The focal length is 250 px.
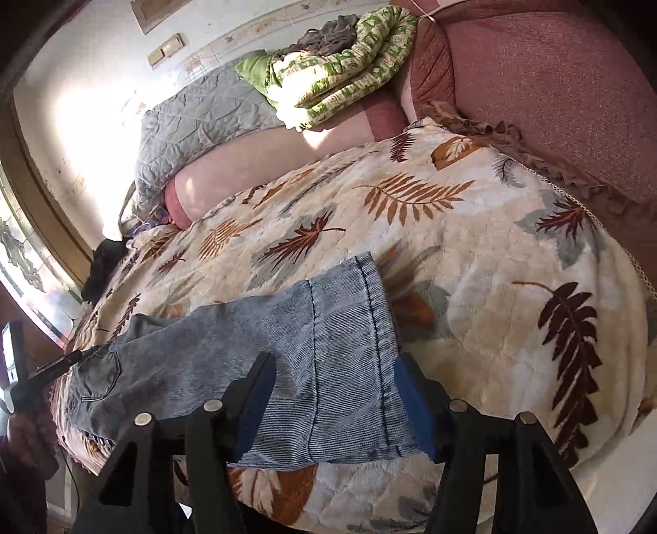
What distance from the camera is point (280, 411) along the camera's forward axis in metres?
0.172

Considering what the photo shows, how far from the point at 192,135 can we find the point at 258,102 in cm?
22.1

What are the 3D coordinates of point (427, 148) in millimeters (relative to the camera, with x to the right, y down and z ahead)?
(192, -288, 429)

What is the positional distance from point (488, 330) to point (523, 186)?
0.246 metres

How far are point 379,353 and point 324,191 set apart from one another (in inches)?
13.63

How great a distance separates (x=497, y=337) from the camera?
155 mm

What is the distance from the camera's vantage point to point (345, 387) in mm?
163

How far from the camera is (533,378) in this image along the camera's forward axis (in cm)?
12.4

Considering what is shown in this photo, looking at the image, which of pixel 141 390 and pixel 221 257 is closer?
pixel 141 390

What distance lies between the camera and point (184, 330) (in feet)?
0.899

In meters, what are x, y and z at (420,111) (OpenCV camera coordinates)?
(0.235, -0.479, 0.525)

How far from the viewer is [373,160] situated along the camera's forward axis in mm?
458

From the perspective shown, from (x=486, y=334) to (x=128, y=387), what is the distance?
0.409m

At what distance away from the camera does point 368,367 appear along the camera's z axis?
6.47 inches

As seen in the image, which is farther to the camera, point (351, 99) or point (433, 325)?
point (351, 99)

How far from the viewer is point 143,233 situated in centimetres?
72.5

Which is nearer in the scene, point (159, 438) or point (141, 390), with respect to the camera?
point (159, 438)
